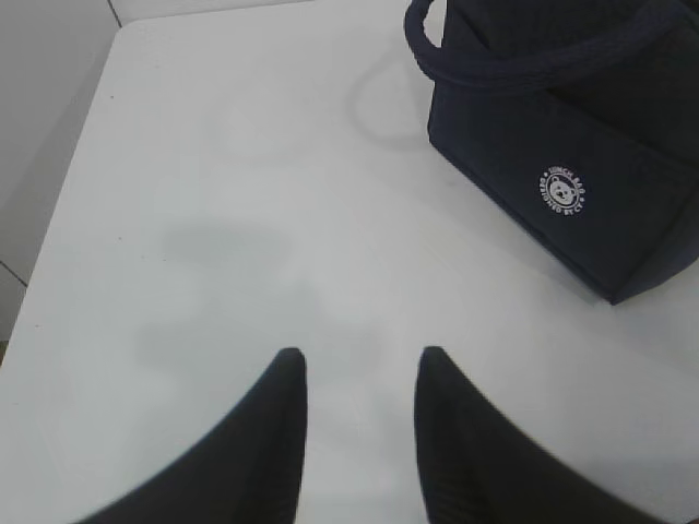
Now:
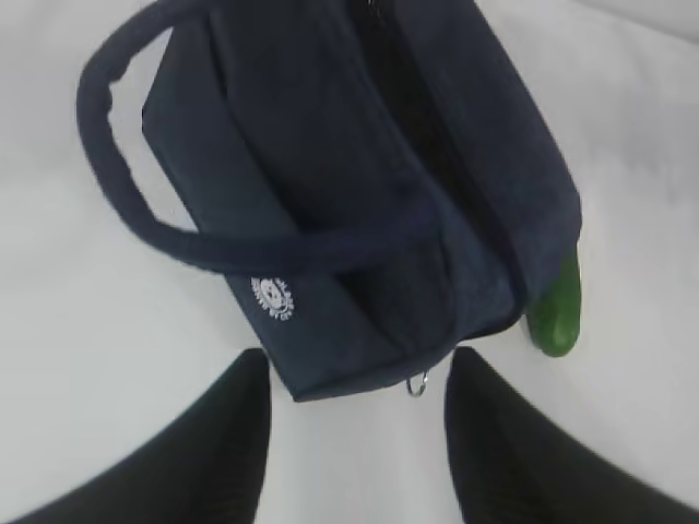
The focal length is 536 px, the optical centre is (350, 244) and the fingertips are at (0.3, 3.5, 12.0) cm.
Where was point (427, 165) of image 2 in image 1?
out of view
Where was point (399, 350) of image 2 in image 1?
[694, 168]
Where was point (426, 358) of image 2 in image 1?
out of view
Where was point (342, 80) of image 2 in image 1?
out of view
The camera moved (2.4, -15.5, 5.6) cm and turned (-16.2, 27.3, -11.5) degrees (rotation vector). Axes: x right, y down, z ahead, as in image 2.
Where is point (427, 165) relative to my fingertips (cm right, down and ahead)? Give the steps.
Match in image 1: out of view, so can't triangulate
Estimated depth: about 21.9 cm
Right of the camera = (x - centre x) * depth / focal length = (427 - 350) * 21.9 / 536 = 3.1 cm
Down from the camera = (y - centre y) * depth / focal length = (165 - 244) * 21.9 / 536 = -3.2 cm
Offset = (right, down, depth) - fingertips = (3.1, -3.2, 21.9) - (0.3, 3.5, 12.0) = (2.8, -6.7, 9.9) cm
Between the fingers? no
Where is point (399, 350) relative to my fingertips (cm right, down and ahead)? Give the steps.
Match in image 1: (694, 168)
Lens distortion: small
Without the rotation = (694, 168) rotated by (16.2, -27.3, 11.5) degrees = (432, 69)
Shift in y = 69 - 350 = -281 px
Pixels from centre = 69 - 244 = -175 px
Depth = (focal length * move down - pixels from centre * move ahead) / shift = (536 * (-15.5) - (-175) * 5.6) / (-281) = (-8308 - (-980)) / (-281) = -7328 / (-281) = 26.1 cm
Right of the camera = (x - centre x) * depth / focal length = (399 - 350) * 26.1 / 536 = 2.4 cm
Down from the camera = (y - centre y) * depth / focal length = (350 - 244) * 26.1 / 536 = 5.2 cm
Offset = (right, down, depth) - fingertips = (2.4, 5.2, 26.1) - (0.3, 3.5, 12.0) = (2.1, 1.7, 14.1) cm
Between the fingers? no
